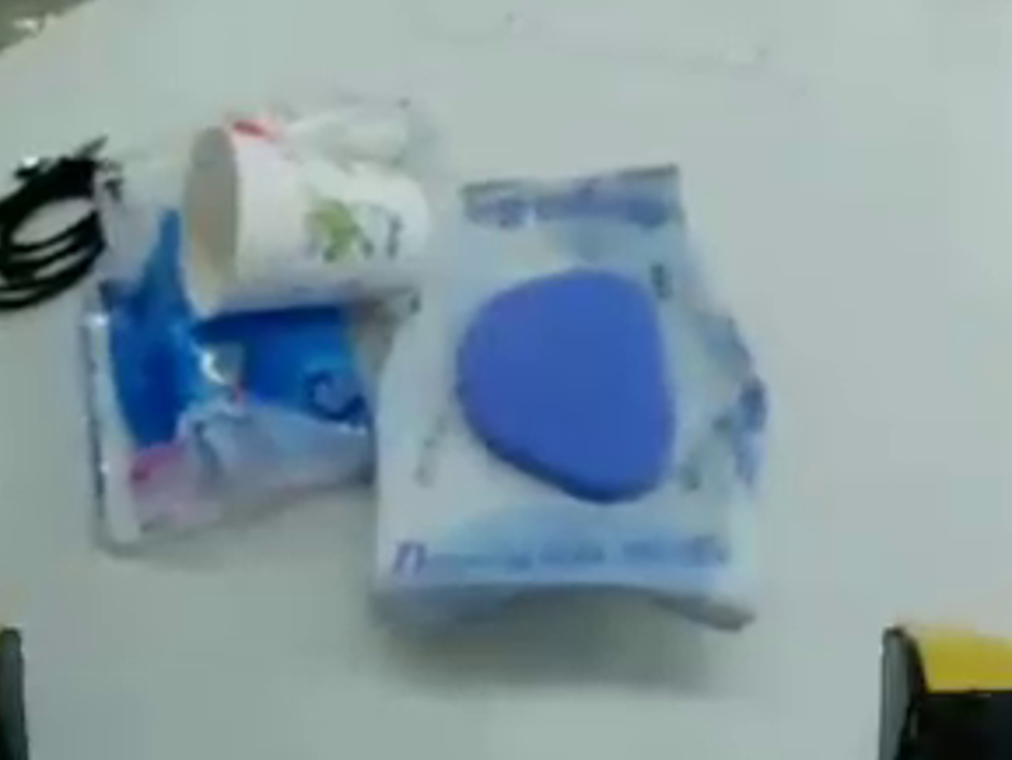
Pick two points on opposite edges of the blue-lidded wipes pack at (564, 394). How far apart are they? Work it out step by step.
Actual size ≈ 13.4 cm
Edges: (378, 388), (763, 401)
Size in pixels = √((763 − 378)² + (401 − 388)²) = 385 px
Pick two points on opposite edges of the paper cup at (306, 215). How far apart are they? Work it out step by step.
Actual size ≈ 5.4 cm
Edges: (306, 152), (306, 302)
Size in pixels = 302 − 152 = 150 px
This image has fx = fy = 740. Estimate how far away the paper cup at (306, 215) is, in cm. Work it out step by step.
Distance from the camera = focal length × actual size ÷ size in pixels = 740 × 5.4 ÷ 150 = 26.6 cm
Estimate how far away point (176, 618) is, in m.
0.208
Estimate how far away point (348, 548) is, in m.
0.225
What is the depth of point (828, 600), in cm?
19.5
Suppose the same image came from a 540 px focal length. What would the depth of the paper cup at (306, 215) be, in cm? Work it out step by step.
Distance from the camera = focal length × actual size ÷ size in pixels = 540 × 5.4 ÷ 150 = 19.4 cm
